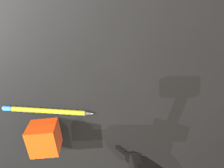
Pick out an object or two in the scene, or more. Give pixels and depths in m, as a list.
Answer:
- key [125,153]: 0.333 m
- pen [45,110]: 0.288 m
- block [43,138]: 0.262 m

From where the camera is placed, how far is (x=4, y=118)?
293mm

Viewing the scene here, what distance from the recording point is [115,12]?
0.260 m

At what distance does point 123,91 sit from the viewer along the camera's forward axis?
29.7cm

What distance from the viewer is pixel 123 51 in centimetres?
27.7

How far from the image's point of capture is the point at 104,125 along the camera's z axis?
31.4cm

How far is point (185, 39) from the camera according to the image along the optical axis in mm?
280

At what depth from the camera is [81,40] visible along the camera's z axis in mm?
267

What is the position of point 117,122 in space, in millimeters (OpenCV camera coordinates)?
(9, 63, 314)

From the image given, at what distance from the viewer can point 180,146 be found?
0.341m

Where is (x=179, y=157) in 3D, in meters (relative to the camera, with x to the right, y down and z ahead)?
(0.118, 0.132, 0.350)
